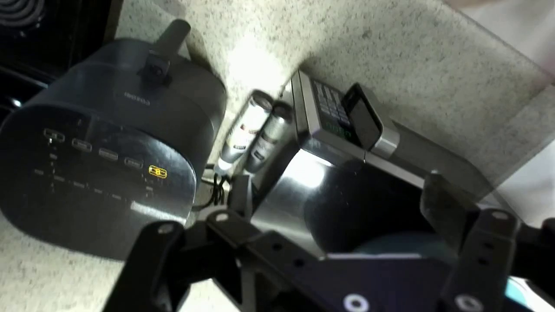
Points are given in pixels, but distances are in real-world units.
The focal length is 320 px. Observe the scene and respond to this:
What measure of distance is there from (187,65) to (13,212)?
379mm

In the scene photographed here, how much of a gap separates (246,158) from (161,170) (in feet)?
1.064

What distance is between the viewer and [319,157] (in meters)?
0.428

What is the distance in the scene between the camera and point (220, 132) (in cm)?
74.8

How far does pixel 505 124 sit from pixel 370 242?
50.7 centimetres

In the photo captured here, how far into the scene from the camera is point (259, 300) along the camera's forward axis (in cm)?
10.1

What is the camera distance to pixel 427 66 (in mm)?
666

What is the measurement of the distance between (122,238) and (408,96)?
627 millimetres

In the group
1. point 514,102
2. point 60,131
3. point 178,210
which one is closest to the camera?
point 60,131

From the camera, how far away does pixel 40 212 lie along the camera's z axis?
0.454 metres

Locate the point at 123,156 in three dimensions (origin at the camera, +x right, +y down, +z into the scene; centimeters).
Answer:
(-19.8, -0.1, 41.1)

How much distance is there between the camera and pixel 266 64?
2.160 feet

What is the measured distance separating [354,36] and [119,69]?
433mm

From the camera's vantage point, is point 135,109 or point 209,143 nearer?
point 135,109

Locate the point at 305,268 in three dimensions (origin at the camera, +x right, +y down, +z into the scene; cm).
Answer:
(0.7, 2.9, 8.3)

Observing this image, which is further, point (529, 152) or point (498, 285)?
point (529, 152)

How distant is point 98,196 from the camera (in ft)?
1.453

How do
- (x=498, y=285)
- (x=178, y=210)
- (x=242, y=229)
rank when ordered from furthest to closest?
(x=178, y=210) > (x=242, y=229) > (x=498, y=285)

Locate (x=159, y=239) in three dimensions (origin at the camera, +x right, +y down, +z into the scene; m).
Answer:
(-0.038, 0.026, 0.102)

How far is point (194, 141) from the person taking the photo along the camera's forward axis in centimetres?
46.6

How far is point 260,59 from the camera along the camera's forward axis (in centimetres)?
65.3

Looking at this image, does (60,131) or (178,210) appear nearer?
(60,131)

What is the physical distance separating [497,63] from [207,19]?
600mm
